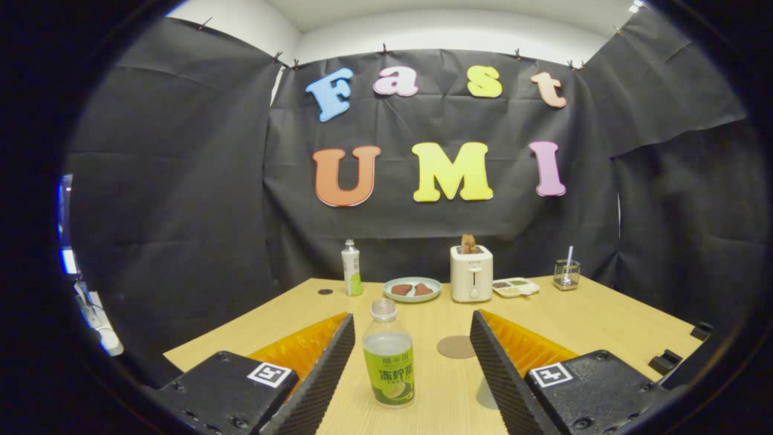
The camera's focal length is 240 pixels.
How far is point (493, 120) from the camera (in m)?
1.02
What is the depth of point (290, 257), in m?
0.95
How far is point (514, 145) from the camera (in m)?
1.01
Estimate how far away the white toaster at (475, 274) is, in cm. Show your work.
True size: about 12.3 cm
Opposite edges: (451, 274), (492, 274)
Size in the image = 492 - 451 = 41 px
Depth = focal length * true size / size in the image = 240 * 12.3 / 41 = 72.0 cm
